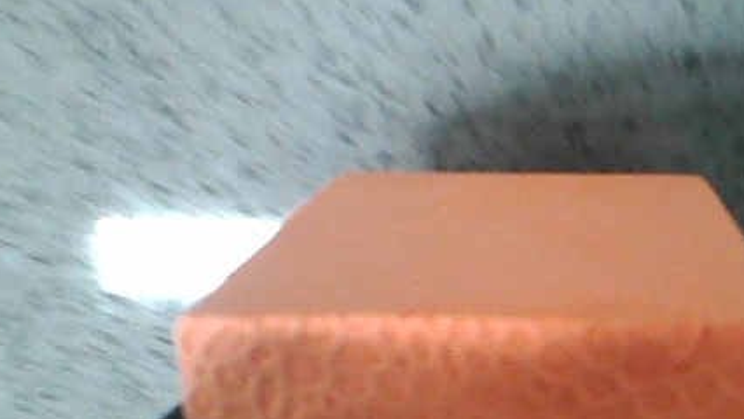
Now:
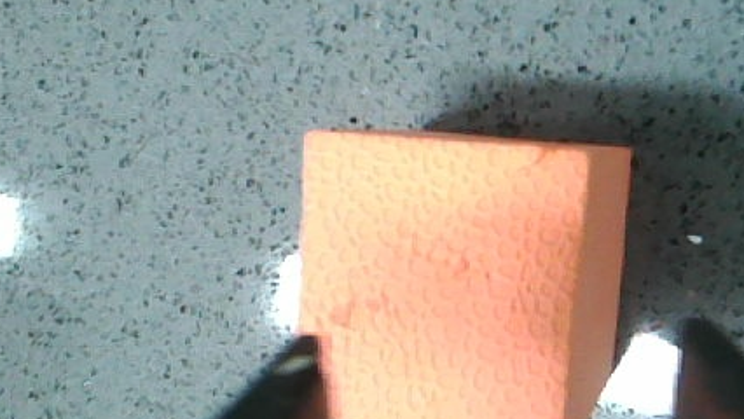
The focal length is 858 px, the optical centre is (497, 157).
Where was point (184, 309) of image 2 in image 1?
out of view
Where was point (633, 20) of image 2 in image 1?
out of view
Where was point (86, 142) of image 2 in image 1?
out of view
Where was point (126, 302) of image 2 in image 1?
out of view
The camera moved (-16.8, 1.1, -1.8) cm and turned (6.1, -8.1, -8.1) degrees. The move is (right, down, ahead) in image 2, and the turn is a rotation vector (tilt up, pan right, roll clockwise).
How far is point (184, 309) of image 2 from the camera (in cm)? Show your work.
Same point in image 1: out of view, so can't triangulate
Estimated depth ≈ 25.8 cm
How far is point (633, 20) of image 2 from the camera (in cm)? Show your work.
Same point in image 1: out of view, so can't triangulate
Estimated depth ≈ 22.0 cm
